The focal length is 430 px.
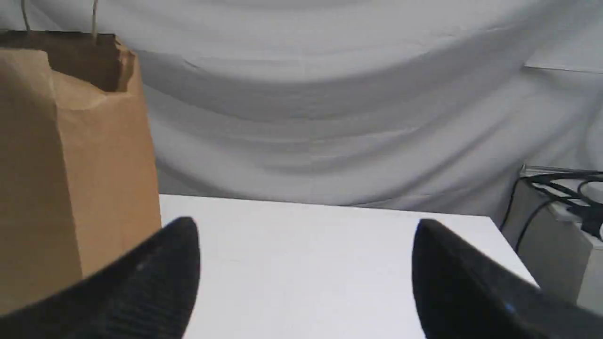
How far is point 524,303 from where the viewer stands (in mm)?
74

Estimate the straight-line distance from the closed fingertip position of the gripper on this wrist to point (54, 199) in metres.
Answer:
0.278

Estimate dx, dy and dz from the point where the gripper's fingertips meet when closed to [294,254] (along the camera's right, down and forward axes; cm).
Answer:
(-1.5, 11.7, 45.1)

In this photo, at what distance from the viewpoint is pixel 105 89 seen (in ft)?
1.468

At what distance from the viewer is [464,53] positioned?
1.128m

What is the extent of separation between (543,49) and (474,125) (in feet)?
0.865

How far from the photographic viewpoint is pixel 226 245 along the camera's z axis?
583mm

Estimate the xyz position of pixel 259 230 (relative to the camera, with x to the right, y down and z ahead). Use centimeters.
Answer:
(-6.7, 12.5, 62.4)

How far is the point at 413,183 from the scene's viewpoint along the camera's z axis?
1284 millimetres

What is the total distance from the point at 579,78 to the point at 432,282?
133.2 centimetres

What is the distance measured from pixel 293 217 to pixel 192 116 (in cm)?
66.4

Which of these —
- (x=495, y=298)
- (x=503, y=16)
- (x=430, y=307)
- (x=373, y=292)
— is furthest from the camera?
(x=503, y=16)

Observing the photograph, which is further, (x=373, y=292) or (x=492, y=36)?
(x=492, y=36)

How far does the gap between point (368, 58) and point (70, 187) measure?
911 mm

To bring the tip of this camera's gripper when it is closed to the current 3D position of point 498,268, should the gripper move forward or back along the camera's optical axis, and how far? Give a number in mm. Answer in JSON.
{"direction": "back", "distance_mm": 31}

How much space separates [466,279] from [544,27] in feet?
4.090

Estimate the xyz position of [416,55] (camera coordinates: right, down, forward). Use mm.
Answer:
(289, -233, 1117)

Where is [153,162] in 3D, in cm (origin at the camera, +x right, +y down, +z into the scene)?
(-16.5, 1.9, 46.7)

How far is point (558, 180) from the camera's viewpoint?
128.5 cm

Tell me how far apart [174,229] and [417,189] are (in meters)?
1.259

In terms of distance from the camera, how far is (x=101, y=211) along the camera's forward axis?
1.217ft

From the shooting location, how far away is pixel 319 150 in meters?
1.251

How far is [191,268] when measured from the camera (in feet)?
0.367

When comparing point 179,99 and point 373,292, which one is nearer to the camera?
point 373,292

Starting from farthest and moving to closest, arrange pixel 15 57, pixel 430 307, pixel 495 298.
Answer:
pixel 15 57
pixel 430 307
pixel 495 298

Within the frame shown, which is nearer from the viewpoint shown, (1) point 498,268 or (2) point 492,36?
(1) point 498,268

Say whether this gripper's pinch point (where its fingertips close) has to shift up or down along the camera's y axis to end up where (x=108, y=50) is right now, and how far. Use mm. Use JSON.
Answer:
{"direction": "up", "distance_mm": 127}
